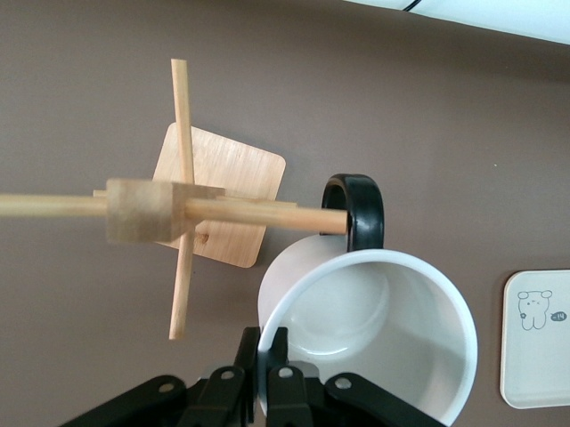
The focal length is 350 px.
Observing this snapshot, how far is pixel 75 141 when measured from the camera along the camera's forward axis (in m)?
0.440

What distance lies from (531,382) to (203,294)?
528mm

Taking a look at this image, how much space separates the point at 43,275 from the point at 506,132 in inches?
26.75

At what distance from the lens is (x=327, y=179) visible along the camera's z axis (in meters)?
0.483

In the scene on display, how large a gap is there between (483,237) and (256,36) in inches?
17.28

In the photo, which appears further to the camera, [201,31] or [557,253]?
[557,253]

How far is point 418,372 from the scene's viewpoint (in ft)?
0.611

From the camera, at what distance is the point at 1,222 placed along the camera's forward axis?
0.432 m

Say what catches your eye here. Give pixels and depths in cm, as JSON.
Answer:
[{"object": "black handle", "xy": [355, 207], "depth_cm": 14.9}]

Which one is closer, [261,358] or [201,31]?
[261,358]

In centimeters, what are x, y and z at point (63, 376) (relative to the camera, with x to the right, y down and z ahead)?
(-29.7, 21.1, 45.2)

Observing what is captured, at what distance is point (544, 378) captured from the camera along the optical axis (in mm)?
544

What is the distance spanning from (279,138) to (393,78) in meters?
0.185

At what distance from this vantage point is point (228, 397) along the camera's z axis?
0.103m

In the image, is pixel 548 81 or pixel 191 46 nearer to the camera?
pixel 191 46

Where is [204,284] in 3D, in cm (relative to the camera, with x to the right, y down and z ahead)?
(-11.4, 9.1, 47.0)

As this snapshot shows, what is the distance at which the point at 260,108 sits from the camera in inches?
18.36

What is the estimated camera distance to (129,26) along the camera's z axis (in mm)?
440
